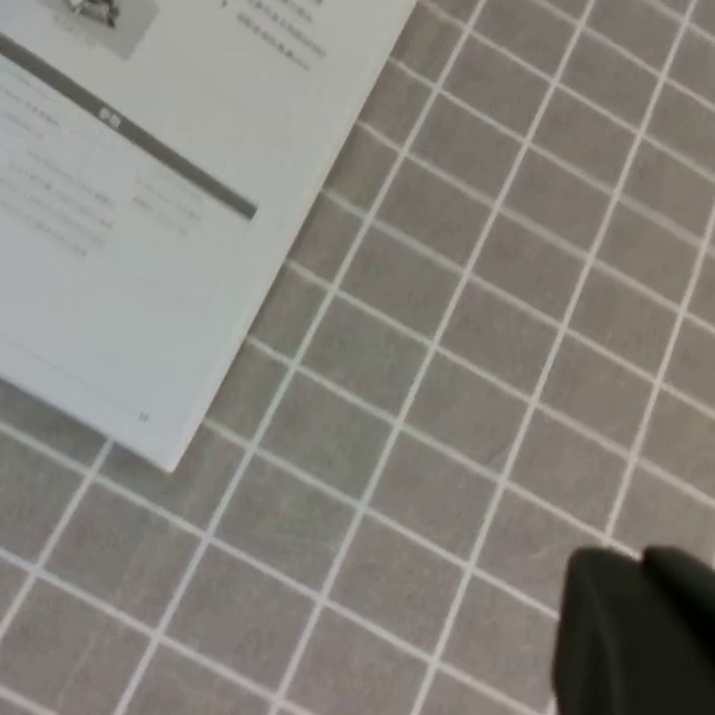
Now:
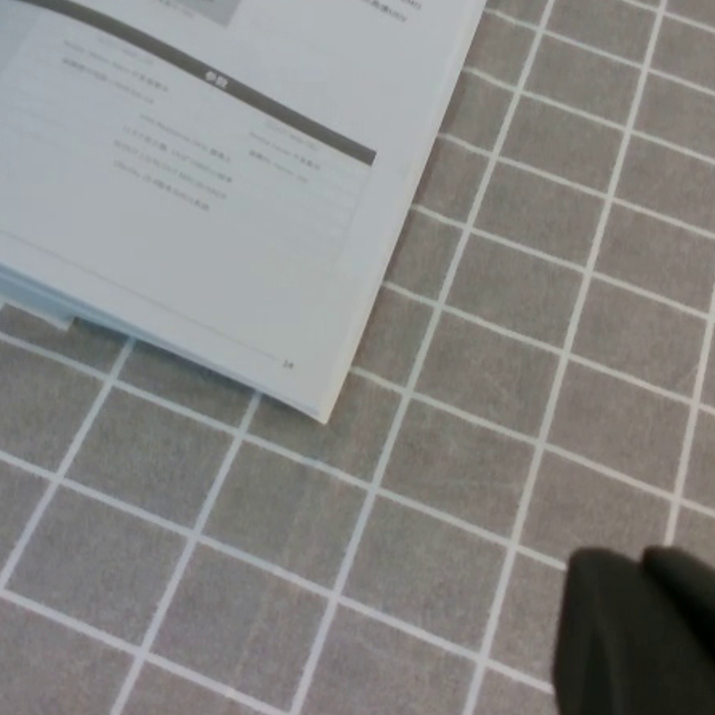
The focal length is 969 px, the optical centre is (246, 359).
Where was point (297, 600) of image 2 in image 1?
[123, 637]
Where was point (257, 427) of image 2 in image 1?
[108, 468]
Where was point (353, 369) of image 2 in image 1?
[205, 421]
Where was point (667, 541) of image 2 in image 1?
[454, 605]
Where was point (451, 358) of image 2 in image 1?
[296, 417]
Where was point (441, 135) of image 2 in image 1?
[324, 191]
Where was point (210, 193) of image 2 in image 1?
[92, 236]
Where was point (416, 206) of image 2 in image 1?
[289, 261]
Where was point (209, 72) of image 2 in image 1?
[103, 109]
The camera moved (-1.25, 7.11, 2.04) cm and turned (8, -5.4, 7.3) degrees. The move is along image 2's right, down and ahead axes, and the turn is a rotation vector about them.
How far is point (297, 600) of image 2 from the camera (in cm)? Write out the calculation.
In image 1: (123, 637)
Lens distortion: small
With the camera's turn undone = (123, 637) rotated by (-8, 5.4, -7.3) degrees = (258, 797)
Parallax in y = 797 - 600 = 197 px
Pixels from centre = 797 - 359 = 438 px
Depth = (focal length × move down - pixels from centre × move ahead) / parallax = (969 × 7.11 - 438 × 2.04) / 197 = (6889.59 - 893.52) / 197 = 5996.07 / 197 = 30.4 cm
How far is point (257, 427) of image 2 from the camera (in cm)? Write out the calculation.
In image 1: (108, 468)
Lens distortion: small
With the camera's turn undone = (108, 468) rotated by (-8, 5.4, -7.3) degrees = (222, 618)
Parallax in y = 618 - 427 = 191 px
Pixels from centre = 618 - 359 = 259 px
Depth = (focal length × move down - pixels from centre × move ahead) / parallax = (969 × 7.11 - 259 × 2.04) / 191 = (6889.59 - 528.36) / 191 = 6361.23 / 191 = 33.3 cm
